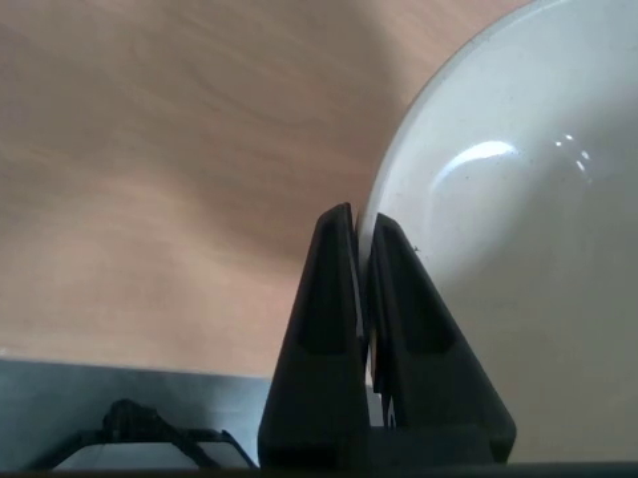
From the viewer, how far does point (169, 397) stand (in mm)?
897

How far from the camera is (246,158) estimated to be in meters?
0.170

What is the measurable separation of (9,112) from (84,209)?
33 millimetres

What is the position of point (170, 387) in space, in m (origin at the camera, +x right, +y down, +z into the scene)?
(-0.306, 0.306, 0.896)

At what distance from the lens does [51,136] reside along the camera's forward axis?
0.431 feet

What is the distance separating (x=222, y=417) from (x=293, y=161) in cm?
91.6

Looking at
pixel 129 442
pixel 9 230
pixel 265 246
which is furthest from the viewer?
pixel 129 442

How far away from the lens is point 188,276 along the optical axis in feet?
0.497

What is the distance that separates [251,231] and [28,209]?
7.1 cm

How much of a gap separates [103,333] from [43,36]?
0.092 m

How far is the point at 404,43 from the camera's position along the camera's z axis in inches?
9.19

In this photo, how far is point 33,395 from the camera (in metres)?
0.763

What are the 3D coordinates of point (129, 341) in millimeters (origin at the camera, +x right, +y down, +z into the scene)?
(-60, 33, 138)

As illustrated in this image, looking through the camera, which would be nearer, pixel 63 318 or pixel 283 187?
pixel 63 318

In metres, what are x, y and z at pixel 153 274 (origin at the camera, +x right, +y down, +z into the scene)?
(-0.055, 0.012, 0.145)

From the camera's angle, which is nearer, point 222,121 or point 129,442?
point 222,121

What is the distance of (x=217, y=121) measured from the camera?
16.4 centimetres

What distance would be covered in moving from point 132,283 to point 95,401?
0.825 metres

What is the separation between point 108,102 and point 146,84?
0.050 feet

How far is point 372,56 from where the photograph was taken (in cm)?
21.8

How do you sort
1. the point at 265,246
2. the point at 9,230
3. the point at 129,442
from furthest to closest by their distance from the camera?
the point at 129,442, the point at 265,246, the point at 9,230

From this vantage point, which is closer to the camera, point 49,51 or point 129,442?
point 49,51

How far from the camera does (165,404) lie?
894mm
